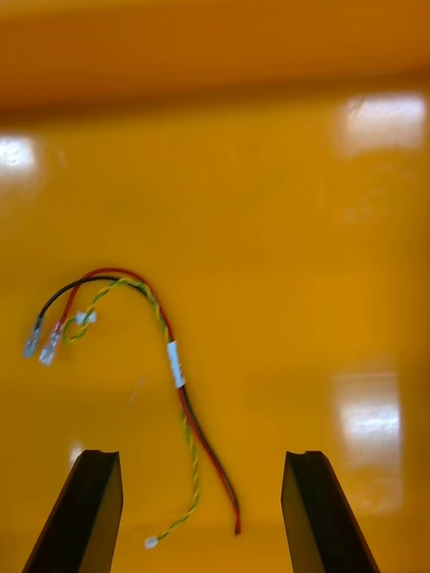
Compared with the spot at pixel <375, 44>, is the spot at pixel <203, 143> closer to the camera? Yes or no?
no
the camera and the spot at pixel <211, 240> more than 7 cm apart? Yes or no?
yes
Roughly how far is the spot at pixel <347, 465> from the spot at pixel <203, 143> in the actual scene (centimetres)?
18.2 cm
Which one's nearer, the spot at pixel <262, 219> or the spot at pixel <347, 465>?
the spot at pixel <262, 219>
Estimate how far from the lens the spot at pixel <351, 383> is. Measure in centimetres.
18.6 cm
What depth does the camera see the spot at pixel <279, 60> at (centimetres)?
12.7 cm
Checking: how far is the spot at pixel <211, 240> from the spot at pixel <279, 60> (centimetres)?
7.4 cm
